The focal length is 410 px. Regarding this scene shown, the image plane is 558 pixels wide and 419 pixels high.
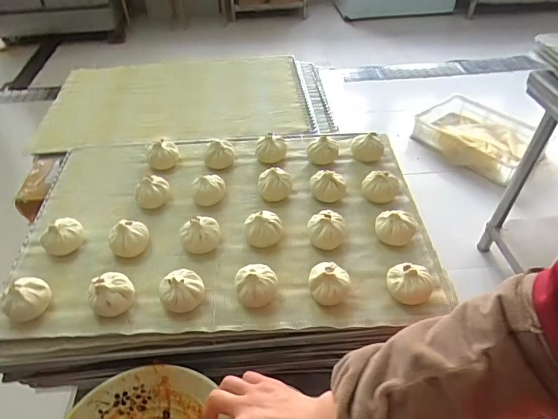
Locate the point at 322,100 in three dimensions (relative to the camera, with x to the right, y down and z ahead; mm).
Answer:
(103, -264, 985)

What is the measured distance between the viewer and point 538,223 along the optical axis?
5.017 feet

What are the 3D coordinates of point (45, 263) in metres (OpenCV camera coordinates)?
(-0.330, 0.076, 0.564)

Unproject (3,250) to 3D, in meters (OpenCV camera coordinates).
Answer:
(-1.202, 0.179, 1.741)

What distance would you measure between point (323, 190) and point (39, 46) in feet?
7.479

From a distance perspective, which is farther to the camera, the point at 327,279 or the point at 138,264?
the point at 138,264

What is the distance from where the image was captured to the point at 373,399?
34.9 cm

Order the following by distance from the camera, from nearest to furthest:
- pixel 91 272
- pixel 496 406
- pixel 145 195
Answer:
pixel 496 406, pixel 91 272, pixel 145 195

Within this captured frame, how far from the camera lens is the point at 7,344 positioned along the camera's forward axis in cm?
48.6

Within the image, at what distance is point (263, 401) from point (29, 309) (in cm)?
30.7

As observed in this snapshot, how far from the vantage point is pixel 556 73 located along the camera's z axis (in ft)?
3.957

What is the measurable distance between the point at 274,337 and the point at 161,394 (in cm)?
16.4

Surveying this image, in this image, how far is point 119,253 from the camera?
558 millimetres

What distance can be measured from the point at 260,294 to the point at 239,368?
141mm

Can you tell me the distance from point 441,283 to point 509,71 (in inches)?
95.04

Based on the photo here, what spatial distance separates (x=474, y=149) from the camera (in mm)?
2057

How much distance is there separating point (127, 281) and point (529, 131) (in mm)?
2207

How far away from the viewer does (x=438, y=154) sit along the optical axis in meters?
2.070

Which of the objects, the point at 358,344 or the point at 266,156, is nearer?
the point at 358,344

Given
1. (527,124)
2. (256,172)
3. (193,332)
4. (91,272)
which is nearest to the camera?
(193,332)

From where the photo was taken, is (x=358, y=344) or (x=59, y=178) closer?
(x=358, y=344)

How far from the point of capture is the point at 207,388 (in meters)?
0.507

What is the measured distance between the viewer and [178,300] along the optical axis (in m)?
0.497
